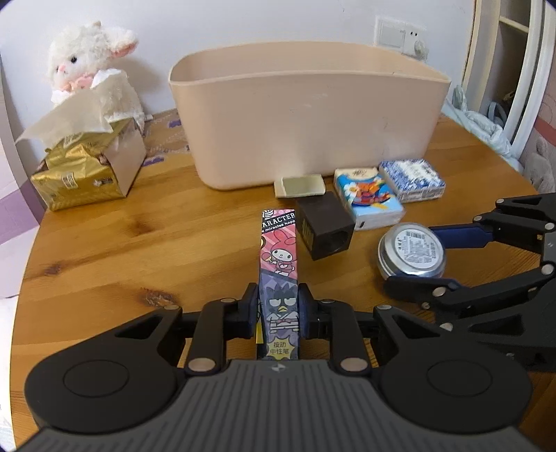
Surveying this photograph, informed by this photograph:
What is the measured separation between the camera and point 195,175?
0.922 ft

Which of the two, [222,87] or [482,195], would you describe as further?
[482,195]

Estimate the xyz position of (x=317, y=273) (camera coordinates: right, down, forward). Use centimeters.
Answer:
(2.9, 3.4, 19.3)

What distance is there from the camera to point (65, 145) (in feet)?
0.728

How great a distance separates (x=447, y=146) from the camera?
1.085 feet

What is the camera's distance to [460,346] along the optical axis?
5.8 cm

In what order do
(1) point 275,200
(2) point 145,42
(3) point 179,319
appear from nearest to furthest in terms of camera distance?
(3) point 179,319 < (1) point 275,200 < (2) point 145,42

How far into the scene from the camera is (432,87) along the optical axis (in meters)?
0.192

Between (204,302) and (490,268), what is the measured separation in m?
0.255

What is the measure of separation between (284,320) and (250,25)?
1.594 ft

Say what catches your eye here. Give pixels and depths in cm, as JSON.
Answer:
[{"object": "long pink cartoon-print pen box", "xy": [278, 257], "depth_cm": 15.6}, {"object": "beige plastic bin", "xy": [309, 115], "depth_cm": 19.6}]

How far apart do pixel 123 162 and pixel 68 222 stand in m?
0.105

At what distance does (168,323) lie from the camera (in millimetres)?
80

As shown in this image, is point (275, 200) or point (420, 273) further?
point (275, 200)

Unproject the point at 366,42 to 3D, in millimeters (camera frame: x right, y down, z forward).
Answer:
(195, -414, 449)

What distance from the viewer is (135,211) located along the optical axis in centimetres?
24.5

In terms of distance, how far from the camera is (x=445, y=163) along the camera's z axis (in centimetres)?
29.8

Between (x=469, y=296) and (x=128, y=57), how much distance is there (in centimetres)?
54.6
